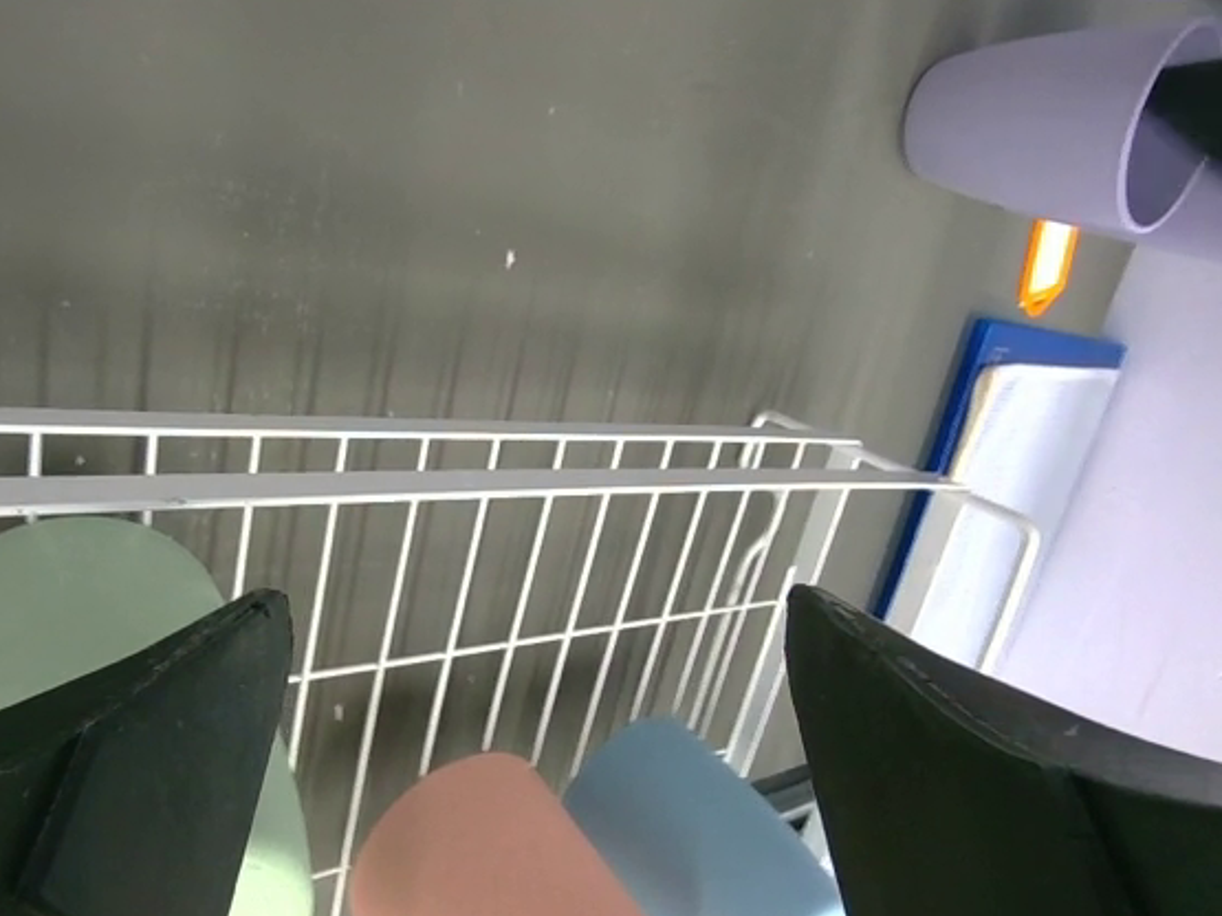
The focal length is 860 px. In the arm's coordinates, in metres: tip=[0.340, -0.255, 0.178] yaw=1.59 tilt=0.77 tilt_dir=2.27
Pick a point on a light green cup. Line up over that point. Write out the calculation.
Light green cup: pixel (56, 600)
Where the gripper would land: (291, 438)
Gap right in the image ≈ -0.065 m
Gap up in the image ≈ -0.018 m
Image right, in the arm's axes = (cos(yaw), sin(yaw)) = (cos(1.59), sin(1.59)) = (-0.019, 1.000)
Image up, in the arm's axes = (-sin(yaw), cos(yaw)) = (-1.000, -0.019)
Move = gap right × image right + gap up × image up = -0.065 × (-0.019, 1.000) + (-0.018) × (-1.000, -0.019) = (0.019, -0.065) m
Goal = tip + move = (0.340, -0.255) + (0.019, -0.065) = (0.359, -0.320) m
Length of the move = √(0.019² + (-0.065)²) = 0.068 m
Lined up already (within 0.02 m)? 0.068 ≥ 0.02, so no
